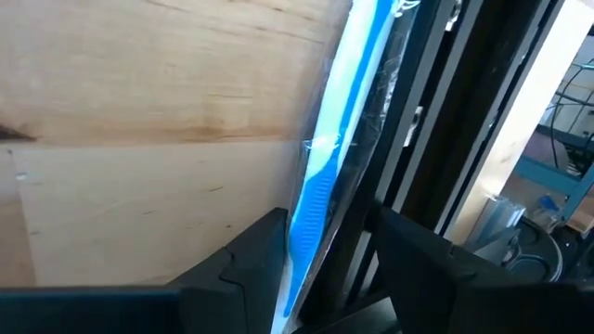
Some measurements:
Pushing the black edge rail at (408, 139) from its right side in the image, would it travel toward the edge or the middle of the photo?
the middle

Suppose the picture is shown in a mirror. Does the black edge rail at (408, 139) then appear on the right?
no

